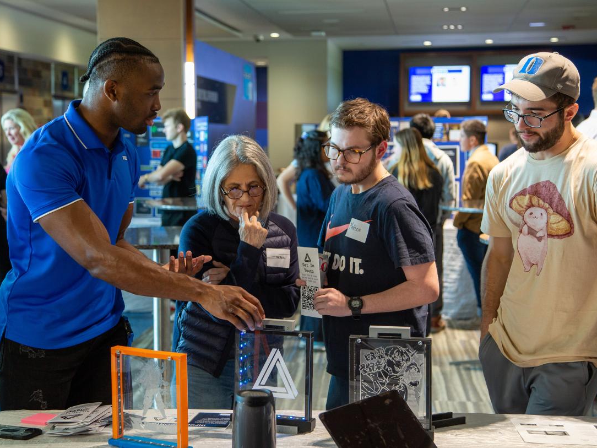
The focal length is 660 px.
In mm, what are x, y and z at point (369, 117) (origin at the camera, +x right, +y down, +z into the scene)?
(206, -311, 1916)

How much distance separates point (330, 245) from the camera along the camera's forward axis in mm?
2008

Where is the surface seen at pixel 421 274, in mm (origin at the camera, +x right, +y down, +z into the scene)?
(338, 140, 1812)

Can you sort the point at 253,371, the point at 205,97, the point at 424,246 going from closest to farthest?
1. the point at 253,371
2. the point at 424,246
3. the point at 205,97

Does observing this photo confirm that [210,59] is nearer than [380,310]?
No

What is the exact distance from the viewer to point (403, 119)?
9201 millimetres

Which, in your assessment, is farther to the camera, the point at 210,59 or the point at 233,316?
the point at 210,59

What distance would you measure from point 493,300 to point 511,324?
0.17 metres

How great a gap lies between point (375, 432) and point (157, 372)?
49 cm

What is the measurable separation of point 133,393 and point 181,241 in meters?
0.63

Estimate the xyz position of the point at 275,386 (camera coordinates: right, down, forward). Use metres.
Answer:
(-0.05, 0.38, 1.53)

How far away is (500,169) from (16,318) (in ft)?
4.82

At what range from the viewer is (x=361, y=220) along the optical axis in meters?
1.91

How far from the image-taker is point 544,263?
1.82 meters

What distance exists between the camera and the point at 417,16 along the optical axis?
9.42 meters

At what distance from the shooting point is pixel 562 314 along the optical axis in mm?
1808

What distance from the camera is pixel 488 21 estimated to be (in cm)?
982

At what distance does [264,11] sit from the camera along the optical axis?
356 inches

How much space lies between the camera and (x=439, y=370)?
4471mm

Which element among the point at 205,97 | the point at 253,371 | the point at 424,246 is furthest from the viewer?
the point at 205,97

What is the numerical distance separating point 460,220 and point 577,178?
319 cm

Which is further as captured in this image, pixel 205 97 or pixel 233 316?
pixel 205 97

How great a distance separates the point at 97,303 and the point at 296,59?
410 inches
